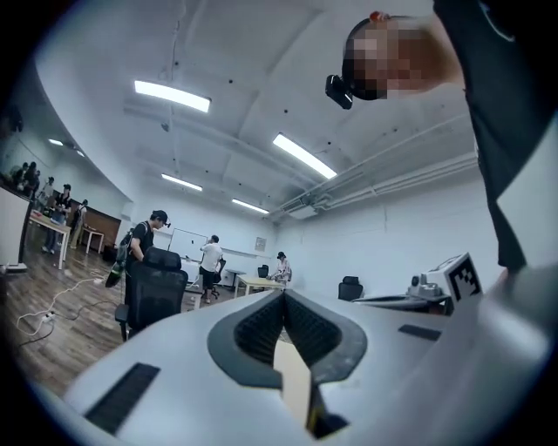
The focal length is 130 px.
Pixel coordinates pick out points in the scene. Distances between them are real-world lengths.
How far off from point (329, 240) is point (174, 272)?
3.384m

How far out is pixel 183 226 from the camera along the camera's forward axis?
403.0cm

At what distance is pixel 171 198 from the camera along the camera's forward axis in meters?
3.907

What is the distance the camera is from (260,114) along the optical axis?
2035 mm

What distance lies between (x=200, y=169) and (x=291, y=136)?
2967 millimetres

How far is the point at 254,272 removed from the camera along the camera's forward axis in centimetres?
519.8

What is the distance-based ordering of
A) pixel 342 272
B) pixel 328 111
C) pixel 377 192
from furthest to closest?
pixel 342 272 → pixel 377 192 → pixel 328 111

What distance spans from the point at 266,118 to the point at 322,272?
382.7cm

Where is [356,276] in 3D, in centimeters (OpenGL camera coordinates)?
(165.8, -115.2, -249.7)

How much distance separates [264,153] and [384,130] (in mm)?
2560

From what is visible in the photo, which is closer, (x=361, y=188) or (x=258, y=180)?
(x=361, y=188)

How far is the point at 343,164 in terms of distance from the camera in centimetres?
284.6

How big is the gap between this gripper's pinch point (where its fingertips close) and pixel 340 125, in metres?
2.944

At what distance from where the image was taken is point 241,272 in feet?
15.426

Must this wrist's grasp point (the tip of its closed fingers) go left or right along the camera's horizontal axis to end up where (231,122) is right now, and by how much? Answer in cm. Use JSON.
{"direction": "left", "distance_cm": 100.0}

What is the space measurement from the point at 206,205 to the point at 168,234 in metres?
1.737

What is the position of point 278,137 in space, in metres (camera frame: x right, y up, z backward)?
(-0.018, 1.198, -1.608)

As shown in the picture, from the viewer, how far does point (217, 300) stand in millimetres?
3057

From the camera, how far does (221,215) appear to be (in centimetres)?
483.3

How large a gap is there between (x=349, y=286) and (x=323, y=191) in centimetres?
242.6

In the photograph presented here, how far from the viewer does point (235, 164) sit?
3271 millimetres

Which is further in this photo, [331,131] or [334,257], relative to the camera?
[334,257]

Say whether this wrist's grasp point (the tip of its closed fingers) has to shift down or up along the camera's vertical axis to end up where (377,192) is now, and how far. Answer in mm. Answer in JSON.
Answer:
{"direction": "up", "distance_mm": 649}

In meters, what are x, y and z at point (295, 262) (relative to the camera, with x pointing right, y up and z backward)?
(0.520, -1.332, -4.344)

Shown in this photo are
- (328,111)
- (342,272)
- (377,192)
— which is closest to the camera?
(328,111)

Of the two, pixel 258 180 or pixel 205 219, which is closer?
pixel 258 180

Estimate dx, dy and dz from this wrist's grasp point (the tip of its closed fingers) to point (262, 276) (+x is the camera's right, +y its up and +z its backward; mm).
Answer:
(-635, -1897, -4484)
